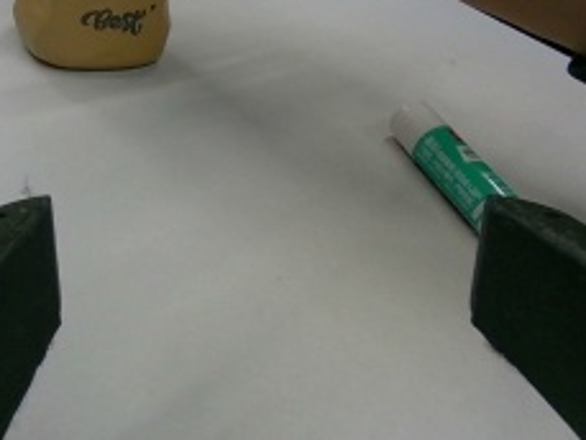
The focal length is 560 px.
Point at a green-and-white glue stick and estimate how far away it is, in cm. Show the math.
Position in the image: (464, 180)
Opposite edges: (430, 178), (465, 143)
Size in the image = √((465 - 430)² + (178 - 143)²) = 49 px
Physical size ≈ 2.4 cm
Distance = focal length · physical size / size in the image = 560 · 2.4 / 49 = 27.4 cm
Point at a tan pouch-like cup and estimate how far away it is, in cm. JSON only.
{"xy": [93, 1], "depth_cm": 27.1}
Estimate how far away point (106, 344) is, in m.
0.18
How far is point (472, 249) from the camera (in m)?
0.26
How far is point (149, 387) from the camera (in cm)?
17.1
